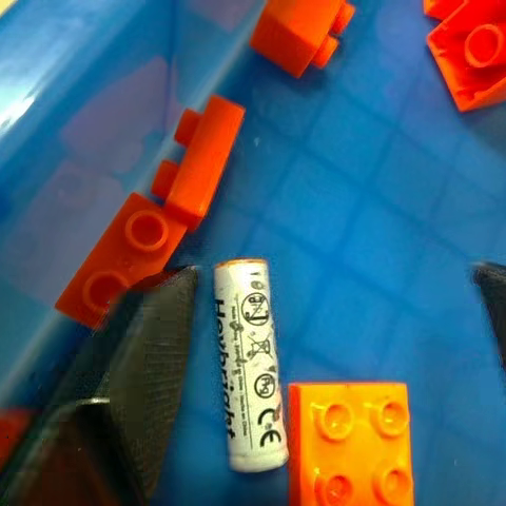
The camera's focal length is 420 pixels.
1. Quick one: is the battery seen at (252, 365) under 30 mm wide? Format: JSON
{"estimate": true}
